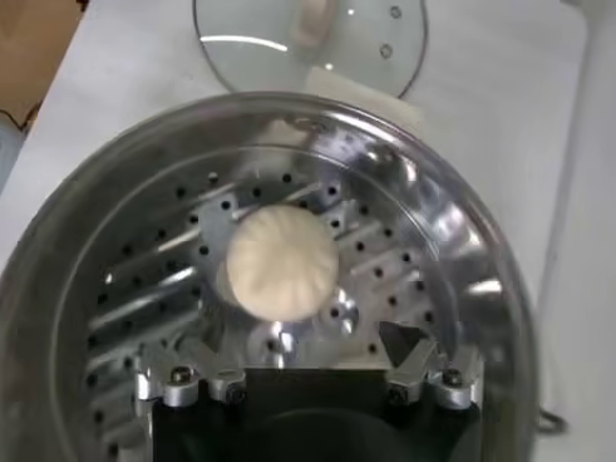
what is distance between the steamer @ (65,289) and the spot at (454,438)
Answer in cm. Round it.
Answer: ~24 centimetres
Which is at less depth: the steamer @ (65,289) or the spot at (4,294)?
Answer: the spot at (4,294)
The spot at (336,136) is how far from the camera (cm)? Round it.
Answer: ~27 centimetres
